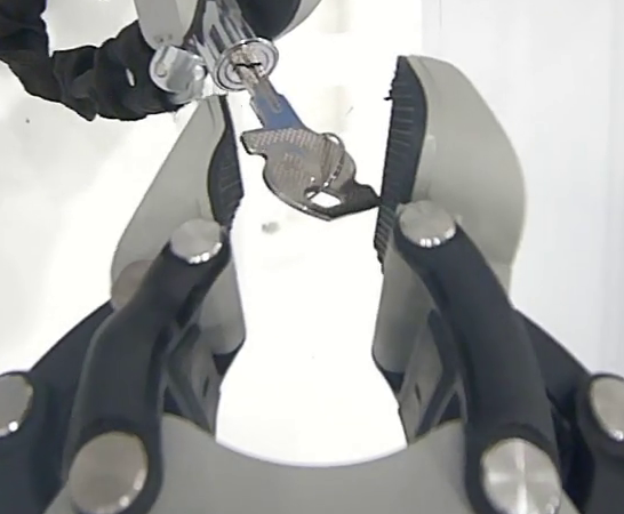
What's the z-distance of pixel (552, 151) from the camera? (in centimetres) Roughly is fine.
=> 175 centimetres
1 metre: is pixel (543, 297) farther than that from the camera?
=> Yes
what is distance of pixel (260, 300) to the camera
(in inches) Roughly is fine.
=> 21 inches
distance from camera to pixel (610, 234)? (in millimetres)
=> 2096 millimetres
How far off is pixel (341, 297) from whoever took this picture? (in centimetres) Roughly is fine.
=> 60 centimetres
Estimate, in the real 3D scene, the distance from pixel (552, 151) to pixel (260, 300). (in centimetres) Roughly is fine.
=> 151 centimetres
